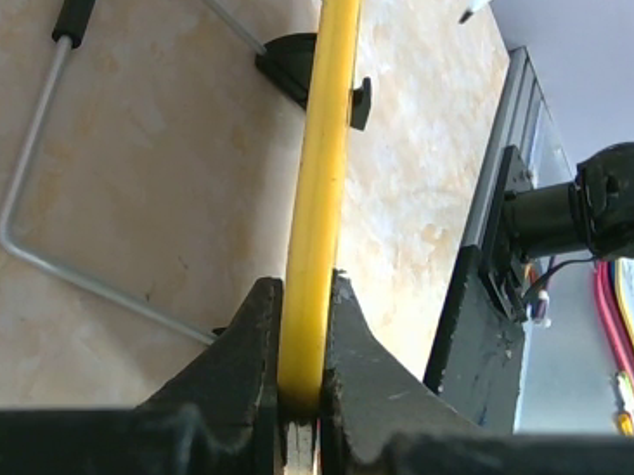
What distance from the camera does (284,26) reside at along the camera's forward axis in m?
0.362

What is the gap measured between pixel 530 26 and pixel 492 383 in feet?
1.565

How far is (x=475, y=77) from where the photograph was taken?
64.6 cm

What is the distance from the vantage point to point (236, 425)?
0.252ft

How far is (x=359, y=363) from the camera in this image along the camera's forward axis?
101 mm

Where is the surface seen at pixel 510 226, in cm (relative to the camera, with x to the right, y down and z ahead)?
(16.9, -1.0, 59.9)

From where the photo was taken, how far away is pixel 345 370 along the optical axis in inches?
3.90

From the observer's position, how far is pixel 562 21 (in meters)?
0.792

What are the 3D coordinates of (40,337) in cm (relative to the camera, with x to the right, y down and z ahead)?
(-8.5, 3.0, 20.5)

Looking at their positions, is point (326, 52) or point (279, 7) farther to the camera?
point (279, 7)

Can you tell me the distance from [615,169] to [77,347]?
46.5cm

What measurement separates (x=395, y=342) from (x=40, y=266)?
249mm

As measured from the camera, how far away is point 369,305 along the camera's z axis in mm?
391

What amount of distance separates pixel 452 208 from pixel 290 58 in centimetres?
24.1

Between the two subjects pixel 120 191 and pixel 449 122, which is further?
pixel 449 122

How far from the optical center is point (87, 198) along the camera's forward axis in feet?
0.749

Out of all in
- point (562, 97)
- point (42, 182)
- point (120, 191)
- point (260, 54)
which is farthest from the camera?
point (562, 97)

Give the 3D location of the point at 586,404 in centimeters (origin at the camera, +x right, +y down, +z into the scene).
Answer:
(29.8, 18.4, 76.4)

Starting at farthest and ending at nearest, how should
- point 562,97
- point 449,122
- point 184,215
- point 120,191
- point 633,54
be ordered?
point 562,97, point 633,54, point 449,122, point 184,215, point 120,191

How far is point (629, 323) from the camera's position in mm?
951

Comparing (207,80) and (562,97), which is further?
(562,97)

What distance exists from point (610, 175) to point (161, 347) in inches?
16.78

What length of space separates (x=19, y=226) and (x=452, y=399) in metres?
0.327
